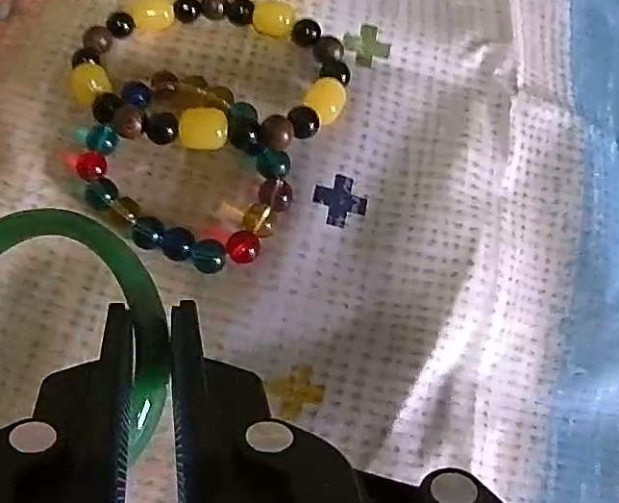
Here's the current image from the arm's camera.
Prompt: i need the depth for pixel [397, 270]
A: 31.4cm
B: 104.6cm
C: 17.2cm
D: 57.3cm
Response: C: 17.2cm

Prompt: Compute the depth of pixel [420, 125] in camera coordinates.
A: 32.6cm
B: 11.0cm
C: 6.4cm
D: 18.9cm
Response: D: 18.9cm

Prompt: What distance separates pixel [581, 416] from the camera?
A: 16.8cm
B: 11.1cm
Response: A: 16.8cm

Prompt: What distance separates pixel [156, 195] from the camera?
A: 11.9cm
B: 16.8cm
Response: B: 16.8cm

